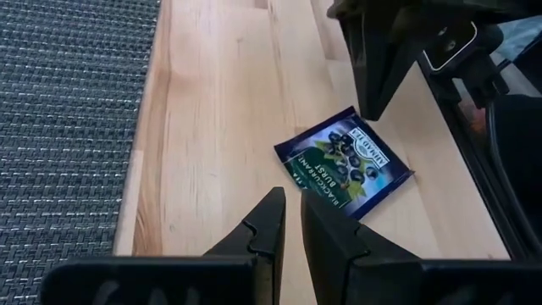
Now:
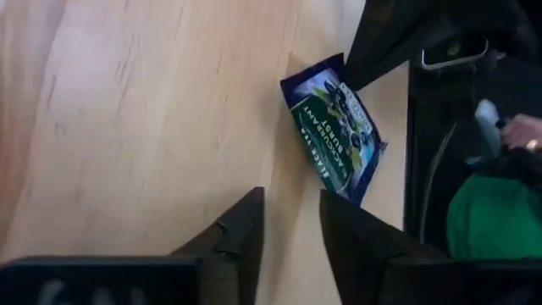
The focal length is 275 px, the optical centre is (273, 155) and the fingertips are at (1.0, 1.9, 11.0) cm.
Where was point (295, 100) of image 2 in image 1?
[291, 155]
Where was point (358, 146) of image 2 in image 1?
[360, 179]
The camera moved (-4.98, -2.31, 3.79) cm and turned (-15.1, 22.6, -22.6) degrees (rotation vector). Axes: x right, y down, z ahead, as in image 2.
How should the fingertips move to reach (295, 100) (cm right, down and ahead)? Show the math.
Same point in image 1: (291, 155)
Lens distortion: small
With the camera's turn undone = (291, 155) rotated by (15.1, -22.6, 22.6) degrees = (194, 65)
Parallax in x = 194 − 295 = -101 px
Pixels from centre = 194 − 273 = -79 px
Depth = (focal length × move right − pixels from centre × move ahead) / parallax = (275 × (-4.98) − (-79) × 3.79) / (-101) = (-1369.5 − (-299.41)) / (-101) = -1070.09 / (-101) = 10.6 cm
Right of the camera = (x − centre x) × depth / focal length = (295 − 273) × 10.6 / 275 = 0.8 cm
Down from the camera = (y − centre y) × depth / focal length = (100 − 155) × 10.6 / 275 = -2.1 cm
From the fingertips = (right, down, depth) − fingertips = (0.8, -2.1, 10.6) − (1.0, 1.9, 11.0) = (-0.2, -4.0, -0.4) cm
Between the fingers? no
